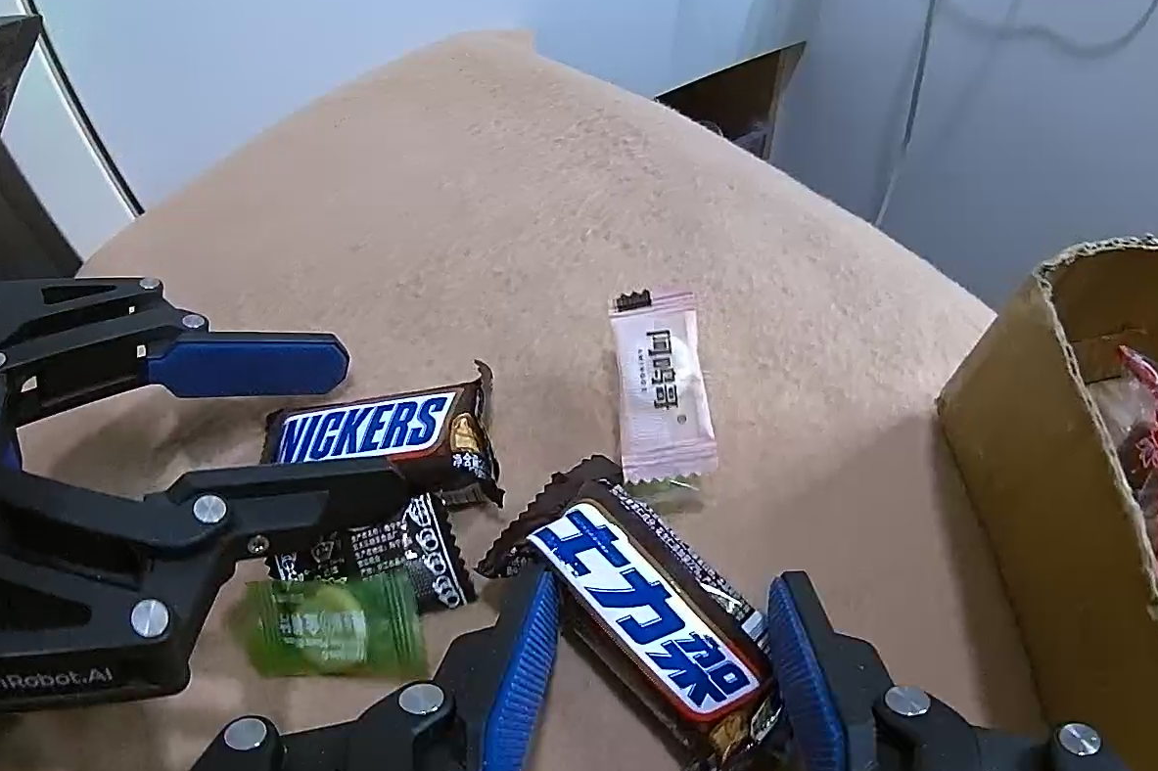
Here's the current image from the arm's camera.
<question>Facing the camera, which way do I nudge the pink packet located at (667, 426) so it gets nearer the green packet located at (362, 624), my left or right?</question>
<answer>right</answer>
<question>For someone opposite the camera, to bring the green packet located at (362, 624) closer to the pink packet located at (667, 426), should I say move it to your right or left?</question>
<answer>left</answer>
